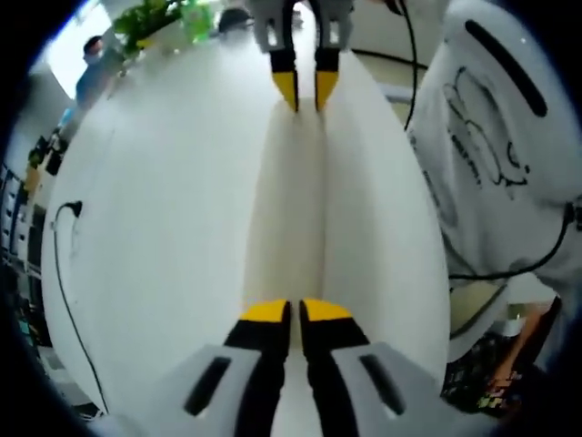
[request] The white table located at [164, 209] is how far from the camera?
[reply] 175 millimeters
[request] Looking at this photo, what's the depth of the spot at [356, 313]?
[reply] 138 millimeters
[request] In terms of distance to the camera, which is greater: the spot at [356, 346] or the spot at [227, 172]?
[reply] The spot at [227, 172]
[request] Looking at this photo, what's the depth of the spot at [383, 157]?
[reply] 184 millimeters
